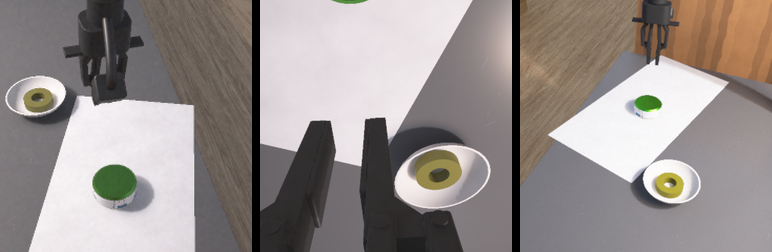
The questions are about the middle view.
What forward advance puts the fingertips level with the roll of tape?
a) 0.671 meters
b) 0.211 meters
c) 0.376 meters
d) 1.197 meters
b

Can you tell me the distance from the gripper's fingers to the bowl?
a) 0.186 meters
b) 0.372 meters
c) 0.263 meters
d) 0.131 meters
b

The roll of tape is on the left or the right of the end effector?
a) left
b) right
b

